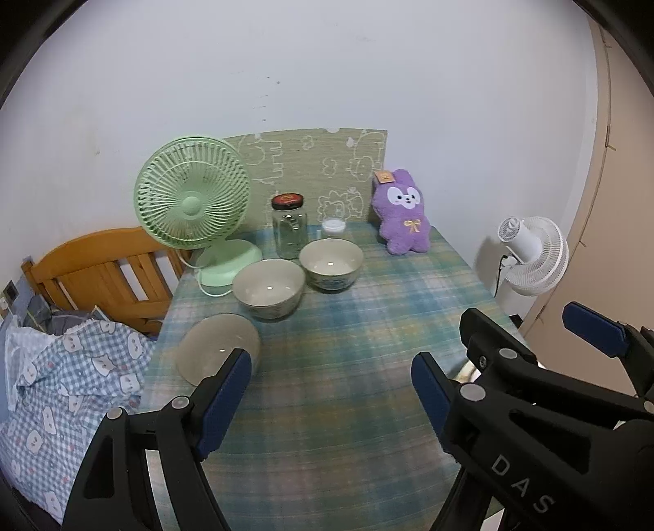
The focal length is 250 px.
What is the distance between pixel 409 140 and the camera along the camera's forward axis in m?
0.558

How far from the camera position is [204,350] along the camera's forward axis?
0.334m

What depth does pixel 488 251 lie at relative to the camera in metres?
0.854

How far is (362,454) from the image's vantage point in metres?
0.266

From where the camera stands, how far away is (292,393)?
1.098 ft

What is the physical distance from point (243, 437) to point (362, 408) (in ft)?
0.557

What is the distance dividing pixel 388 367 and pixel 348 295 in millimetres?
171

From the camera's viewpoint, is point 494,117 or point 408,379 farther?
point 494,117

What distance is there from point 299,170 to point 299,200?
12.9 cm

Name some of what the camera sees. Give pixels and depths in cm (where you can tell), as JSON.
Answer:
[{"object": "glass jar", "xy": [289, 227]}, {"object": "green desk fan", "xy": [191, 200], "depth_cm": 33.9}, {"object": "purple plush rabbit", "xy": [403, 218], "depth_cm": 56.5}, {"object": "small white-lidded jar", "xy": [333, 227], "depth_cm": 55.2}, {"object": "wooden chair", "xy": [102, 273]}]

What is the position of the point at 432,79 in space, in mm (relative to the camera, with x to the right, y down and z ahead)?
(262, -527, 443)

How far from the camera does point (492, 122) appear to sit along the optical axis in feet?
1.712

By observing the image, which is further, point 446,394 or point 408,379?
point 408,379

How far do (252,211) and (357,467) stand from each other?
615 millimetres

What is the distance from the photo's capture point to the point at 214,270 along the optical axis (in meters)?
0.522

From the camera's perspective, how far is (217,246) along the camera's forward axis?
0.524 meters

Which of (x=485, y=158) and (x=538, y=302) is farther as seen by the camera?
(x=538, y=302)

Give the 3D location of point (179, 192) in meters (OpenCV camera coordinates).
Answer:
(-0.236, -0.144, 0.323)
